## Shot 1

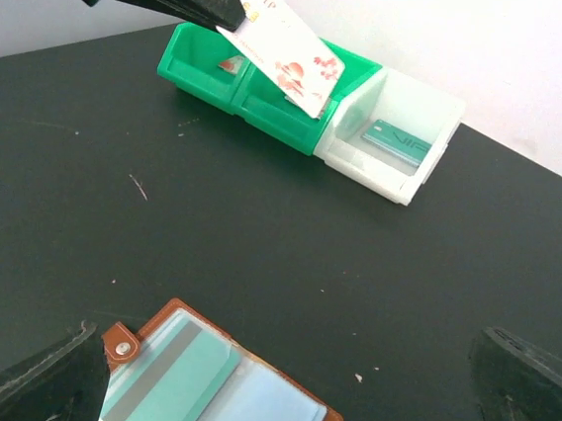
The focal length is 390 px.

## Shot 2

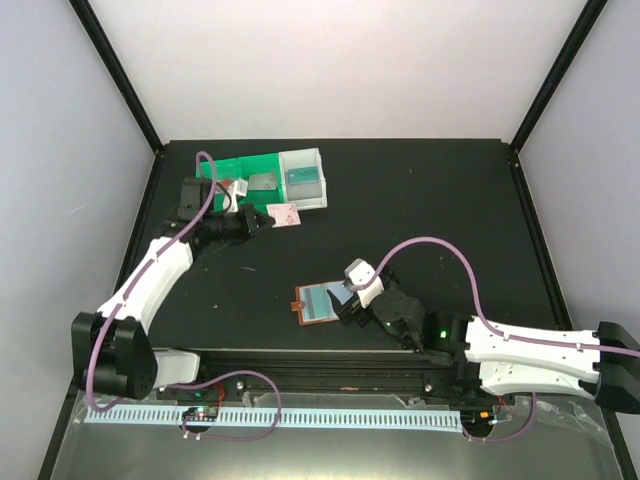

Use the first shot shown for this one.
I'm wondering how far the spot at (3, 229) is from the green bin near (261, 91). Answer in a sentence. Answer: I'd say 0.327 m.
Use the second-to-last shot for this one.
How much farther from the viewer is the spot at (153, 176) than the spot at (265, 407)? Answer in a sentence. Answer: It's 0.150 m deeper.
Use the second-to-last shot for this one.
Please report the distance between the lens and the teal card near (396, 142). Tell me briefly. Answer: About 0.528 m from the camera.
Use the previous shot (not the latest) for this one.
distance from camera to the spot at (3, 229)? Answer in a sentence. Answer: That's 0.331 m.
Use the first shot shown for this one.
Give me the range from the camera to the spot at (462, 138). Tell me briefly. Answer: Maybe 0.590 m.
